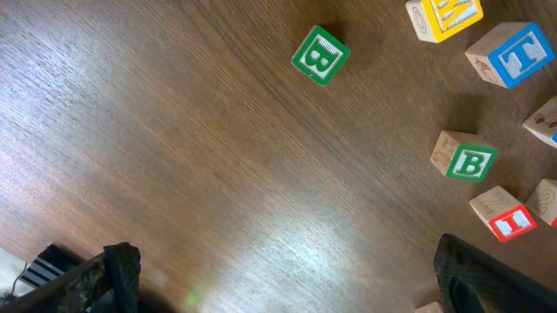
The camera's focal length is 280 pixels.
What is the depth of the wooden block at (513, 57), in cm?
19.0
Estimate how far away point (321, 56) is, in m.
0.19
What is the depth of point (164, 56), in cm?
23.0
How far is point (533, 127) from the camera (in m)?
0.22
